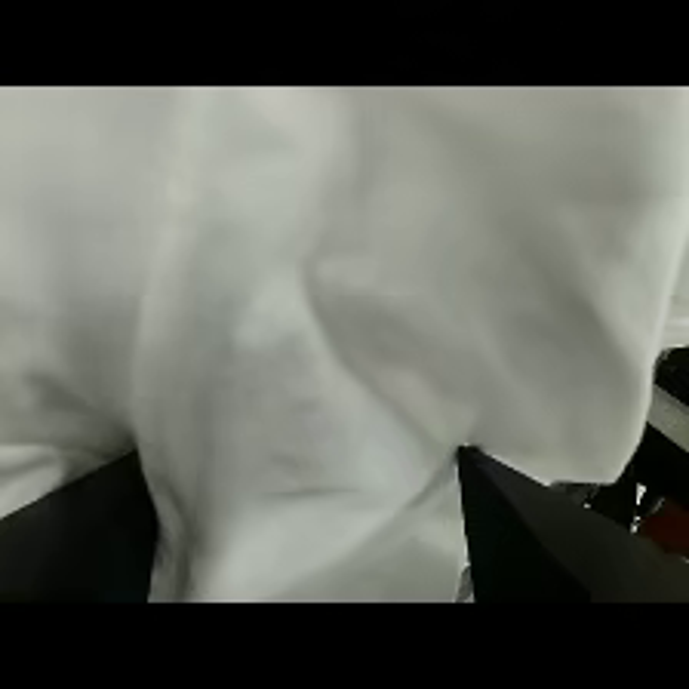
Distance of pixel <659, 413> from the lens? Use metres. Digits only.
0.458
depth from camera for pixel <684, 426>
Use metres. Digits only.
0.451
